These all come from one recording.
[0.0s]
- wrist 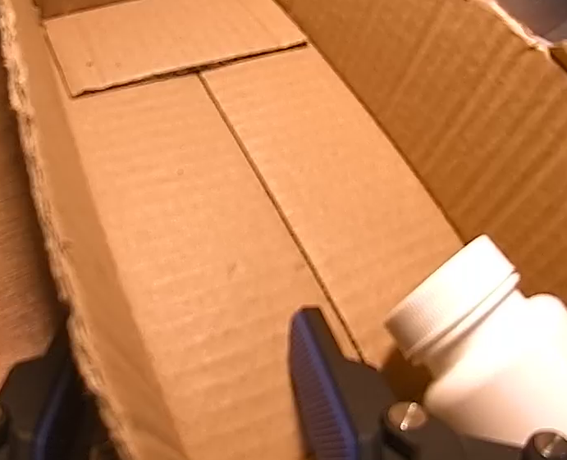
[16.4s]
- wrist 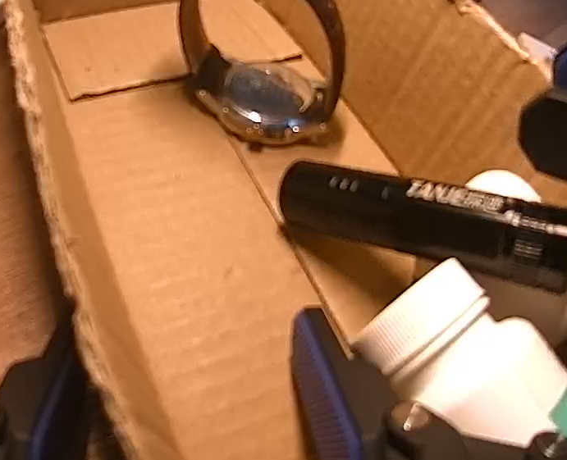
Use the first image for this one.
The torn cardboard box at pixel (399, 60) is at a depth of 16.9 centimetres.
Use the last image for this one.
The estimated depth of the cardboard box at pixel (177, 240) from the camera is 14.4 centimetres.
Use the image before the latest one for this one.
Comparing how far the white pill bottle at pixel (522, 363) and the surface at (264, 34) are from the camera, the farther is the surface at (264, 34).
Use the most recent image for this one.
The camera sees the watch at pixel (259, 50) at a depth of 20.2 centimetres.
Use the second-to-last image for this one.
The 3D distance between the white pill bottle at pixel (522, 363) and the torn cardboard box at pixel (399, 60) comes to 11.5 centimetres.
